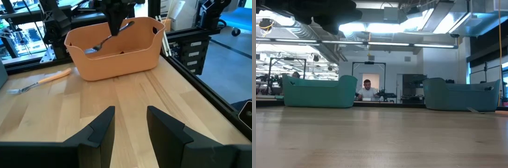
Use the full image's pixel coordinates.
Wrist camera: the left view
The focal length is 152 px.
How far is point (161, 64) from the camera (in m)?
0.48
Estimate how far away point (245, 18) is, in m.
1.97
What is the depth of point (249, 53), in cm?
203.7
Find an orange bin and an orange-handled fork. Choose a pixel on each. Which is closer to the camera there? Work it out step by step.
Orange bin: at (115, 49), depth ≈ 54.0 cm
Orange-handled fork: at (40, 81), depth ≈ 47.4 cm
Comparison: 47.4 < 54.0
Closer to the camera: orange-handled fork
